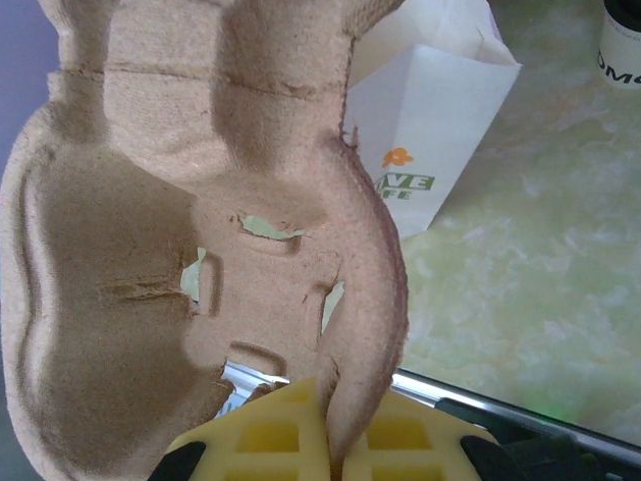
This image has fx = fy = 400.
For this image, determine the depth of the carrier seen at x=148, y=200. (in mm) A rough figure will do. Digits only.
112
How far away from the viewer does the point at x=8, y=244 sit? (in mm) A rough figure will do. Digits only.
95
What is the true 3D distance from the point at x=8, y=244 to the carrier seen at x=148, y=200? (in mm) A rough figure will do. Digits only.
34
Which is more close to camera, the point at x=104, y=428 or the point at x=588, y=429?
point at x=104, y=428
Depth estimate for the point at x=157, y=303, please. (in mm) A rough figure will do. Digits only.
121
